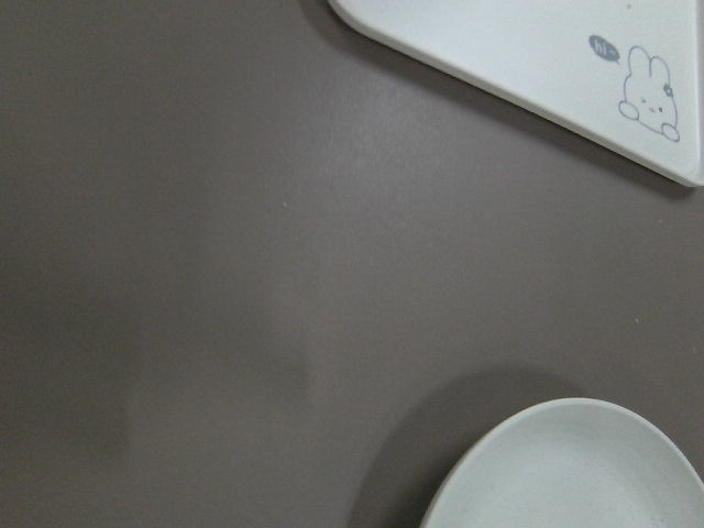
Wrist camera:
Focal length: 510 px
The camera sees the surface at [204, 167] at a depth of 22.0 cm.
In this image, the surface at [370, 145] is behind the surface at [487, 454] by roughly 3.4 cm.
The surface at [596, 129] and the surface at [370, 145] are 16.2 cm apart.
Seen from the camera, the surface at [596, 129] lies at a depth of 32.3 cm.
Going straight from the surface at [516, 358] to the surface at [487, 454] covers 6.2 cm.
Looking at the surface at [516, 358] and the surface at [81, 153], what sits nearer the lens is the surface at [81, 153].
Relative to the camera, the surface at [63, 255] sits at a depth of 19.2 cm.
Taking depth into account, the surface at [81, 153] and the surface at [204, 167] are 4.7 cm apart.
